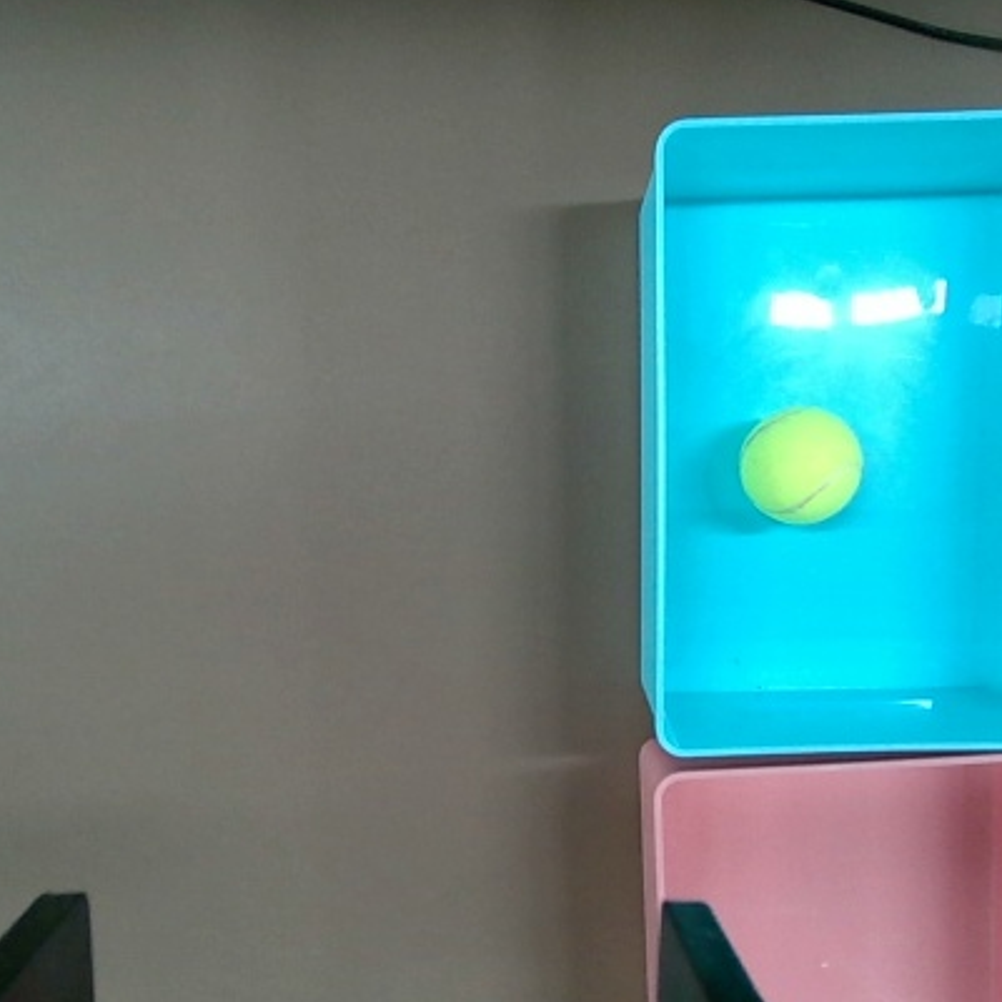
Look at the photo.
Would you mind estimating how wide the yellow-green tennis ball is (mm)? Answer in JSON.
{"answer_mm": 64}
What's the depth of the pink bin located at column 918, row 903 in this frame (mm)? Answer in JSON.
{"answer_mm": 609}
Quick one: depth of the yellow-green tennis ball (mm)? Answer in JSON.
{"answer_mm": 518}
